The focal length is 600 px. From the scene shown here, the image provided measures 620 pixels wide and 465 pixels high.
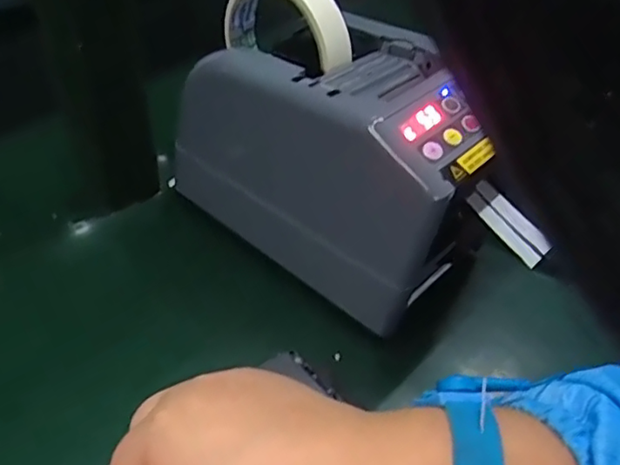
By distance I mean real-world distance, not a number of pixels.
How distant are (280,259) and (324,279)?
37 millimetres

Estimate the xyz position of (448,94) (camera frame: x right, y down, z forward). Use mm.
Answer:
(71, -70, 307)

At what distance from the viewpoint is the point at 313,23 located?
0.336 metres

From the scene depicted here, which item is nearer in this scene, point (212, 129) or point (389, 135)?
point (389, 135)

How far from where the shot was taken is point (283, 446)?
21.0 cm

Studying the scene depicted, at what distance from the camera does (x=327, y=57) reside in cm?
34.1

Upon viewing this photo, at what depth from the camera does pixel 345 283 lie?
0.349 meters

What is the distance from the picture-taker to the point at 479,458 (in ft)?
0.703

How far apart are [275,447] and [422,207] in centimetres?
13.4

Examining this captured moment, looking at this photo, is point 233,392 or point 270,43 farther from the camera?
point 270,43

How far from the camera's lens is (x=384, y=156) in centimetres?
29.0

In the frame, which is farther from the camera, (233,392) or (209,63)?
(209,63)

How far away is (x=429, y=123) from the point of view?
0.973 feet

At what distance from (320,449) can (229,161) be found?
0.212m

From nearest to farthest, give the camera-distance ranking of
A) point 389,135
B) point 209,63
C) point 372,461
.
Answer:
point 372,461 → point 389,135 → point 209,63

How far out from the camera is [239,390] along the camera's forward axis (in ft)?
0.759

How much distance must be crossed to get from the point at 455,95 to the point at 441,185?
0.195 ft

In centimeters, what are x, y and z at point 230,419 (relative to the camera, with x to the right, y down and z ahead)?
(-2.9, 6.7, 21.8)

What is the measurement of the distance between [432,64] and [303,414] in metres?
0.216

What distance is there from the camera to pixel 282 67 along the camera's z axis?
0.324 m

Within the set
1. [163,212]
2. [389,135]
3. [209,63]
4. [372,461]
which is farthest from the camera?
[163,212]

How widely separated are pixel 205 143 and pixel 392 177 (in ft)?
0.469

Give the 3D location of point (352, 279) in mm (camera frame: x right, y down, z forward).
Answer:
(24, 27, 344)
